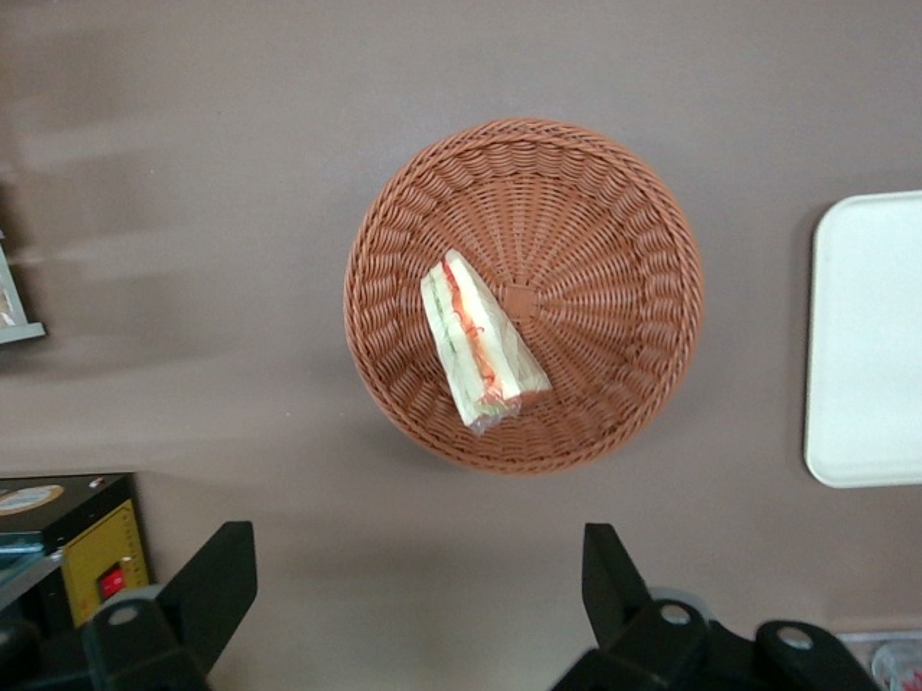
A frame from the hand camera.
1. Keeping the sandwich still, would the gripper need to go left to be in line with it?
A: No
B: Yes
A
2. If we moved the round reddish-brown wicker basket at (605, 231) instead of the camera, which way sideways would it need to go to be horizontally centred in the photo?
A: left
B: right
A
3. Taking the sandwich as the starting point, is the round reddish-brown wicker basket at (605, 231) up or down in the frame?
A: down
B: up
B
